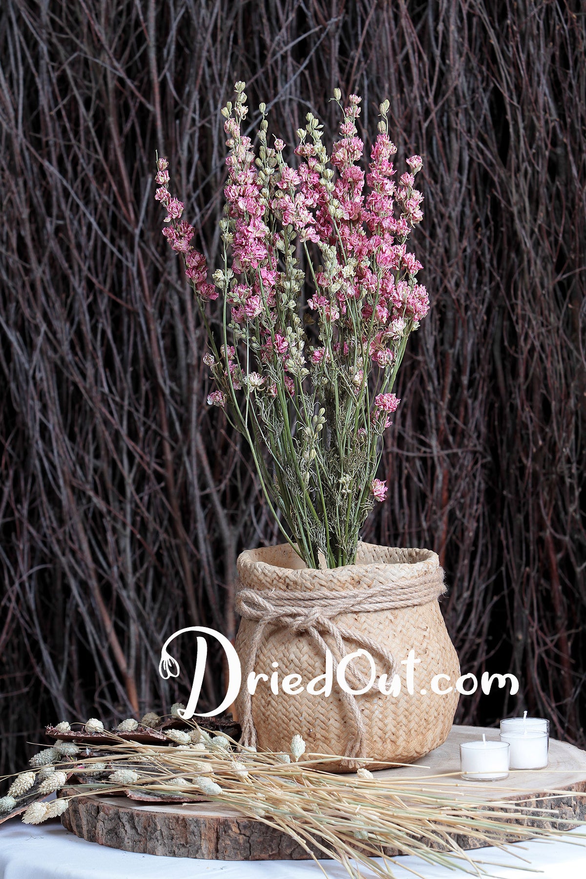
distance camera the basket rim at pixel (337, 573)
In centimeters, please. Format: JSON
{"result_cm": 115.3}

Does the woven jute basket at pixel (374, 628) fit in 10 centimetres of space side to side? Format: JSON
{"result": false}

What's the as-the-crow-flies distance from the dried flower bunch at pixel (321, 332) to the woven jute basket at pixel (374, 628) (centimeters)? Format: JSON
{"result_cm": 25.2}

Planning a pinch grasp on the dried flower bunch at pixel (321, 332): how wide is it (centimeters)? Format: JSON
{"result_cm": 19.2}

Can u tell how long the basket rim at pixel (337, 573) is
In centimeters, please. Format: JSON
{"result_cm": 17.0}

